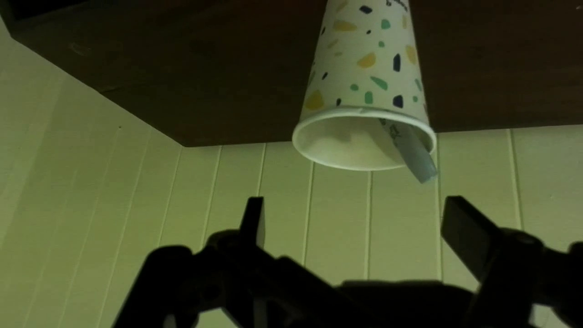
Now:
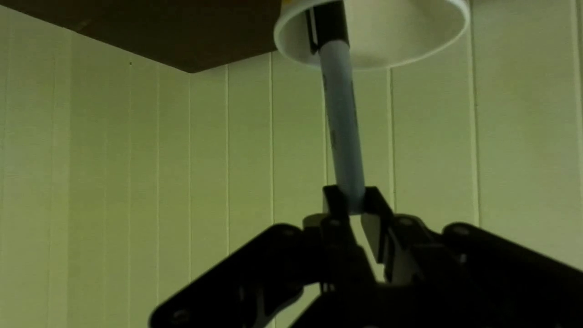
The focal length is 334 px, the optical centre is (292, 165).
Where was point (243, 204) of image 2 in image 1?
hidden
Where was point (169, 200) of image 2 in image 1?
[126, 268]
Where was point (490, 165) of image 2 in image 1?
[451, 269]
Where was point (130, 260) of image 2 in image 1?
out of view
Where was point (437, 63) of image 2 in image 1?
[409, 176]
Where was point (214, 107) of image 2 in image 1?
[199, 180]
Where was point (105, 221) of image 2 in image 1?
[40, 284]
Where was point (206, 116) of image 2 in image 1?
[189, 188]
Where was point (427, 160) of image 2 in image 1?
[398, 258]
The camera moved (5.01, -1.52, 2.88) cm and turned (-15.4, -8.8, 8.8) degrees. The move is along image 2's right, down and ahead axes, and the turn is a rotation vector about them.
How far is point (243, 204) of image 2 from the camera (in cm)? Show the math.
In image 1: hidden, so can't triangulate
Depth ≈ 49.8 cm
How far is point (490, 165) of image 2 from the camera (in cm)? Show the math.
In image 1: (451, 269)
Lens distortion: small
With the camera's turn undone = (451, 269) rotated by (15.4, 8.8, -8.8) degrees = (520, 151)
Parallax in x = 520 - 490 = 30 px
Pixels from centre = 520 - 292 = 228 px
Depth = (focal length · move right - pixels from centre · move ahead) / parallax = (334 · 5.01 - 228 · 2.88) / 30 = (1673.34 - 656.64) / 30 = 1016.7 / 30 = 33.9 cm
